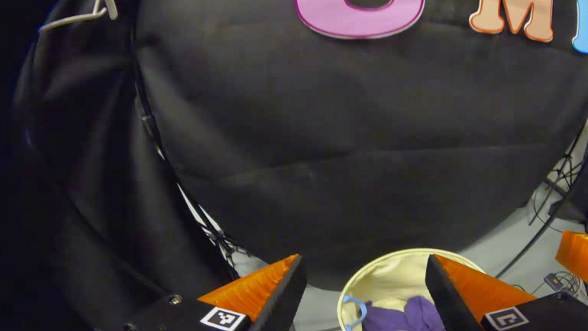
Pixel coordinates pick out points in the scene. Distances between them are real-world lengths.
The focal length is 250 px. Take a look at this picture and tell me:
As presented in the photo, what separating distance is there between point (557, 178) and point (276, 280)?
1500 mm

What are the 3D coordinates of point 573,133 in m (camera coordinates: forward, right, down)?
(0.432, 0.989, -0.125)

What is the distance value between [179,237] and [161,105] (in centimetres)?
34.7

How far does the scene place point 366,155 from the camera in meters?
0.526

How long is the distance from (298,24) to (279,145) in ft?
0.913

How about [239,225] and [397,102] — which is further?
[239,225]

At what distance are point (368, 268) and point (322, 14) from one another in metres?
0.615

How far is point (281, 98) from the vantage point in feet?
1.525

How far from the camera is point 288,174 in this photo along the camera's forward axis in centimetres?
55.2

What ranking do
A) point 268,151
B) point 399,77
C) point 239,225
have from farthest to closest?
point 239,225 → point 268,151 → point 399,77

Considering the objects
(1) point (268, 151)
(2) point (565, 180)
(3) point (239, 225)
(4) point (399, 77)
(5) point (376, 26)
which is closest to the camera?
(5) point (376, 26)

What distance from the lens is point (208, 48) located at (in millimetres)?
404

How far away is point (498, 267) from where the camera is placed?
0.714 metres

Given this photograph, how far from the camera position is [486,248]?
0.802 m

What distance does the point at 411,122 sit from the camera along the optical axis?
1.575ft

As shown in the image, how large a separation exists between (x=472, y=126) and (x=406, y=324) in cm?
60.8

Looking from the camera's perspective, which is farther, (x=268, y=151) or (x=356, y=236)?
(x=356, y=236)

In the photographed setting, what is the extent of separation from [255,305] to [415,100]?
50.8 cm

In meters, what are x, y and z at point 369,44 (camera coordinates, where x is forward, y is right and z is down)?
(0.402, 0.132, -0.266)

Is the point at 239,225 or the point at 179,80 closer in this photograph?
the point at 179,80

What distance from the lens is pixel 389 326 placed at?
0.467 meters

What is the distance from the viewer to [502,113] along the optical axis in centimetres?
43.1

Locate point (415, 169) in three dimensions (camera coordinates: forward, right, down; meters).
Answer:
(0.541, 0.294, 0.013)
